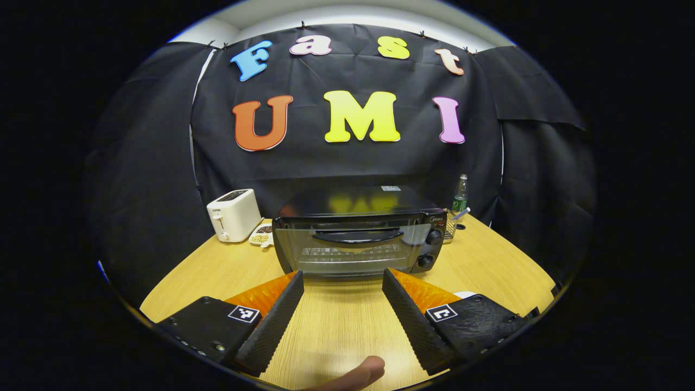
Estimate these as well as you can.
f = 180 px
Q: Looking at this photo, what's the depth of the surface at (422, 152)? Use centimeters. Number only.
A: 73.0
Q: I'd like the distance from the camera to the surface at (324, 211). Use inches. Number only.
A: 11.9
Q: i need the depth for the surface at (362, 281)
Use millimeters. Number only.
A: 339
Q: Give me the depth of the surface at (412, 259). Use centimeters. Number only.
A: 31.7
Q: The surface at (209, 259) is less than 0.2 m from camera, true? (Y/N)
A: N
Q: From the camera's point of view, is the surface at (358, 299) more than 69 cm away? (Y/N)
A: N
